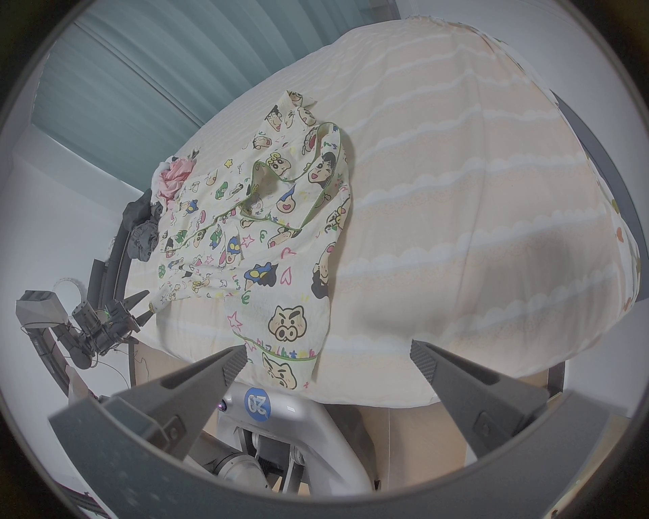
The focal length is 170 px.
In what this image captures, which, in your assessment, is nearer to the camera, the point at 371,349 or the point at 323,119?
the point at 371,349

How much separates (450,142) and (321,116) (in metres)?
0.263

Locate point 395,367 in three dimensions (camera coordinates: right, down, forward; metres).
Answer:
(0.066, 0.101, 0.140)

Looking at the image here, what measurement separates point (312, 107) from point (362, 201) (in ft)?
1.037

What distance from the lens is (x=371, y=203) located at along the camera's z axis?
0.191 meters

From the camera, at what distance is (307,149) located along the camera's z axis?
27.0 centimetres

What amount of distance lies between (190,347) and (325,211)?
1.224 feet

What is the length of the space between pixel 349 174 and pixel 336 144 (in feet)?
0.144

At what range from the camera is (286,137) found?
28.8 centimetres

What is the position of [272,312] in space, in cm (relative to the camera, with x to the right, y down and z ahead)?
(-6.1, 6.2, 19.7)

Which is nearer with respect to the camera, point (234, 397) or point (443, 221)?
point (443, 221)

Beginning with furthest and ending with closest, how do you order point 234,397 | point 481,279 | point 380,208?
point 234,397
point 380,208
point 481,279

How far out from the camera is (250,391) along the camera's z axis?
0.382 metres

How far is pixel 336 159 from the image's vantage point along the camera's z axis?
0.658 feet

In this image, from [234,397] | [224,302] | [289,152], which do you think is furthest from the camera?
[234,397]

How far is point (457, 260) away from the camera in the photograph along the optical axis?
134 millimetres

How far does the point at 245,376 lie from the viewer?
219 mm

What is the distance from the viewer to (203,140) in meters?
0.736

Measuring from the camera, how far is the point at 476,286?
0.396 ft

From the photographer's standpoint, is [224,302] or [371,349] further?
[224,302]

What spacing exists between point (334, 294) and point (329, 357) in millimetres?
67

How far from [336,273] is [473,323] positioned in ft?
0.463

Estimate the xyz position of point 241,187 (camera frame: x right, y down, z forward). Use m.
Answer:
(-0.174, -0.151, 0.330)
